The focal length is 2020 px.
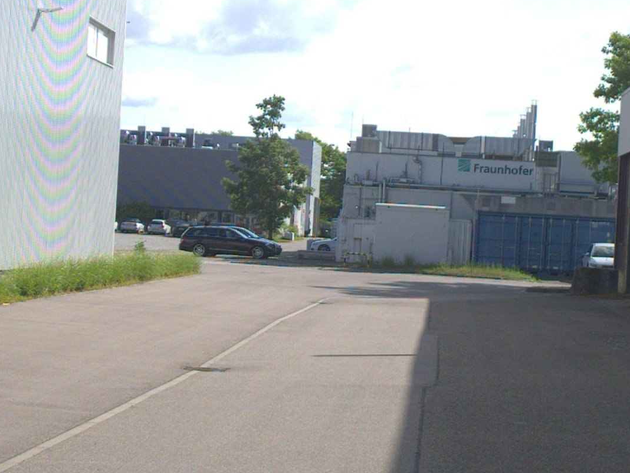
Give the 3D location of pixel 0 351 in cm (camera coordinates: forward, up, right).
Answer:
(2248, -127, -351)

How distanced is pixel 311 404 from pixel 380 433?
8.96 ft

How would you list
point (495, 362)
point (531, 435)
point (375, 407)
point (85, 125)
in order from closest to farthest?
point (531, 435), point (375, 407), point (495, 362), point (85, 125)

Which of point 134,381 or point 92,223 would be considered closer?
point 134,381

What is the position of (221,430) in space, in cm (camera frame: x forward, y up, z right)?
(1562, -149, -72)

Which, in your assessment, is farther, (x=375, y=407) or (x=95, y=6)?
(x=95, y=6)

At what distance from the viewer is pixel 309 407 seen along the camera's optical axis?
1765cm

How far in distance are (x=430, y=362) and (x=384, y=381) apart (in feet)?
9.87

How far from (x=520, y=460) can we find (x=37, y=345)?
11274 millimetres

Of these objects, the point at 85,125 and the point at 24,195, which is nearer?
the point at 24,195

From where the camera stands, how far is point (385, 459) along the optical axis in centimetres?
1361

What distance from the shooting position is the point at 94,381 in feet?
64.3

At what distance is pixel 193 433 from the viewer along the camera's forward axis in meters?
15.2

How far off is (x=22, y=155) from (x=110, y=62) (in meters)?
10.3

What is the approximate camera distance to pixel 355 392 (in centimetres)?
1938

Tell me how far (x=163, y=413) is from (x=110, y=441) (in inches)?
98.1

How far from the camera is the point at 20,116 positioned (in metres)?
43.0

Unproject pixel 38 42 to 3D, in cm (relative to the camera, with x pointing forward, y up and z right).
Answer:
(4442, 424, -609)

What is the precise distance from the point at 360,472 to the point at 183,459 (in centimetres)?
129

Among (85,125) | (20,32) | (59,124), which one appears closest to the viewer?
(20,32)

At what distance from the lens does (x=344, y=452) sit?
45.9ft

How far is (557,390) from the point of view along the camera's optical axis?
67.0ft

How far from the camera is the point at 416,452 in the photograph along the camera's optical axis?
14157 mm
